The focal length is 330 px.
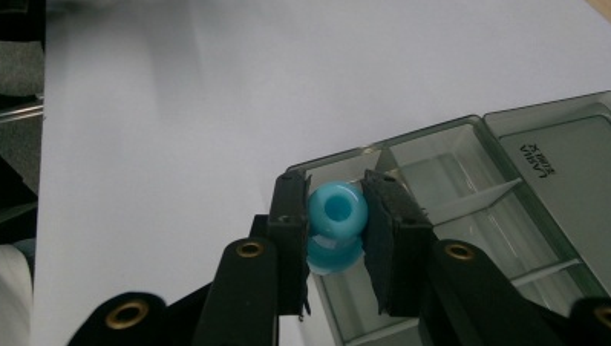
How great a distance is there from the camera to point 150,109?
0.267 m

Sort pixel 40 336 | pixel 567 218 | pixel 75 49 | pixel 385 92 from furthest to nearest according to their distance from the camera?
pixel 75 49
pixel 385 92
pixel 567 218
pixel 40 336

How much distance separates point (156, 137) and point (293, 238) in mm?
216

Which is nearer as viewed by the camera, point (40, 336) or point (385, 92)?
point (40, 336)

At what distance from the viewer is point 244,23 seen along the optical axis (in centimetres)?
31.4

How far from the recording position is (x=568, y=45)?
0.984ft

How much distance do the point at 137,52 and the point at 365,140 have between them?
218 millimetres

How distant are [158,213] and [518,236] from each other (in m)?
0.238

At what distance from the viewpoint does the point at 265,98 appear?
0.272m

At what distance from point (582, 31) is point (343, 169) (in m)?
0.284

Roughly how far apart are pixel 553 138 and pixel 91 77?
0.372 metres

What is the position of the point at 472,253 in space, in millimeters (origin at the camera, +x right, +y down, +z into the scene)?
(34, 16, 68)

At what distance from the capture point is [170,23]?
0.314 meters

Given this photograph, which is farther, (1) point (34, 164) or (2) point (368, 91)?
(1) point (34, 164)

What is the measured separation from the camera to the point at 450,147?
0.238 m

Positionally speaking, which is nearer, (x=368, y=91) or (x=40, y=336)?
(x=40, y=336)

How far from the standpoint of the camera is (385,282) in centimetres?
7.7

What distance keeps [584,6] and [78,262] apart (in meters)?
0.483

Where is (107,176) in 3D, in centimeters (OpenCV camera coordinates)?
(-14.4, 0.3, 23.9)

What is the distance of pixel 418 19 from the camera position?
31.6 cm

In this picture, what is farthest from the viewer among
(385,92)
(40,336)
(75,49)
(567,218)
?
(75,49)

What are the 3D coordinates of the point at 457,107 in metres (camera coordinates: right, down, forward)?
(0.121, -0.052, 0.267)

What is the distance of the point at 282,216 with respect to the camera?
0.078 metres
